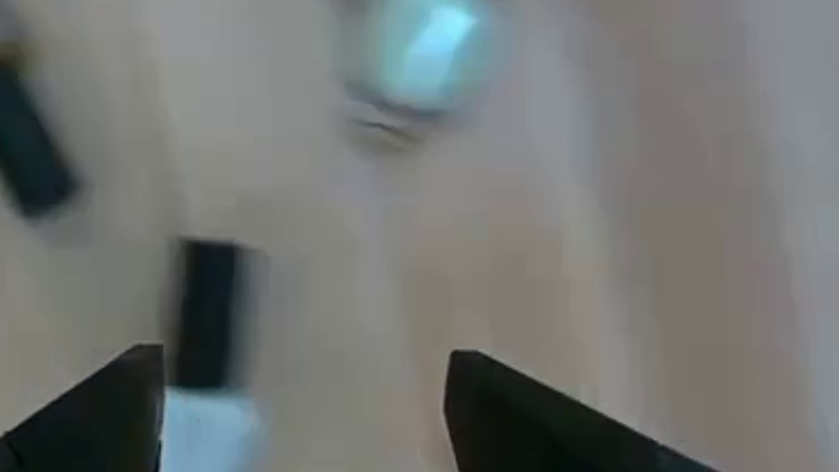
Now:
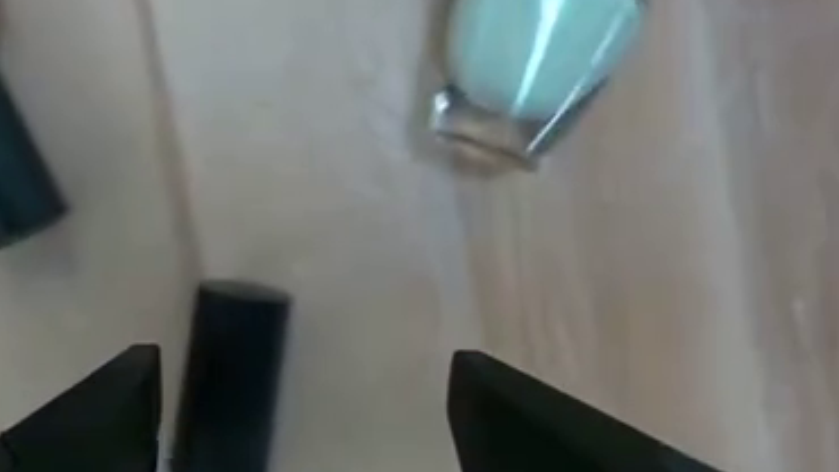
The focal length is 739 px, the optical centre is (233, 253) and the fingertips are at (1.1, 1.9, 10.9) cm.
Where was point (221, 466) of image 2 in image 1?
[203, 371]
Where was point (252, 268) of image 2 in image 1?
[224, 225]
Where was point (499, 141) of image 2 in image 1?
[400, 127]
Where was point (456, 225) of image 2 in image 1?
[375, 191]
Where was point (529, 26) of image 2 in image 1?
[405, 40]
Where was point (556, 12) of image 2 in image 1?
[423, 29]
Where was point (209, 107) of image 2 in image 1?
[188, 107]
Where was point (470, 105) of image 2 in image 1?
[373, 100]
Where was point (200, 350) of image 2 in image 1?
[189, 285]
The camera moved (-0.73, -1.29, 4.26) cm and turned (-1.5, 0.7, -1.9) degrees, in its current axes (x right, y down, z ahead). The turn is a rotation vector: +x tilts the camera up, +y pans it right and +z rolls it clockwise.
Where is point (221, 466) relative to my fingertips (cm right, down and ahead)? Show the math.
Same point in image 1: (203, 371)
Lens distortion: small
With the camera's turn undone = (203, 371) rotated by (1.5, -0.7, 1.9) degrees = (191, 350)
Disparity in y = 350 - 466 = -116 px
Pixels from centre = 350 - 253 = 97 px
Depth = (focal length * move down - pixels from centre * move ahead) / disparity = (739 * (-1.29) - 97 * 4.26) / (-116) = (-953.31 - 413.22) / (-116) = -1366.53 / (-116) = 11.8 cm
Right of the camera = (x - centre x) * depth / focal length = (221 - 233) * 11.8 / 739 = -0.2 cm
Down from the camera = (y - centre y) * depth / focal length = (466 - 253) * 11.8 / 739 = 3.4 cm
From the fingertips = (right, down, depth) - fingertips = (-0.2, 3.4, 11.8) - (1.1, 1.9, 10.9) = (-1.3, 1.5, 0.9) cm
If I closed now, would that point be between the fingertips? maybe
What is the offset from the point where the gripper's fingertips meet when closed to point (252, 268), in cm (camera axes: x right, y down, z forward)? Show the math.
Same point in image 1: (224, 225)
Lens distortion: small
With the camera's turn undone = (224, 225) rotated by (1.5, -0.7, 1.9) degrees = (216, 205)
Disparity in y = 205 - 268 = -63 px
Pixels from centre = 205 - 253 = -48 px
Depth = (focal length * move down - pixels from centre * move ahead) / disparity = (739 * (-1.29) - (-48) * 4.26) / (-63) = (-953.31 - (-204.48)) / (-63) = -748.83 / (-63) = 11.9 cm
Right of the camera = (x - centre x) * depth / focal length = (252 - 233) * 11.9 / 739 = 0.3 cm
Down from the camera = (y - centre y) * depth / focal length = (268 - 253) * 11.9 / 739 = 0.2 cm
From the fingertips = (right, down, depth) - fingertips = (0.3, 0.2, 11.9) - (1.1, 1.9, 10.9) = (-0.8, -1.7, 1.0) cm
If I closed now, would that point be between the fingertips? maybe
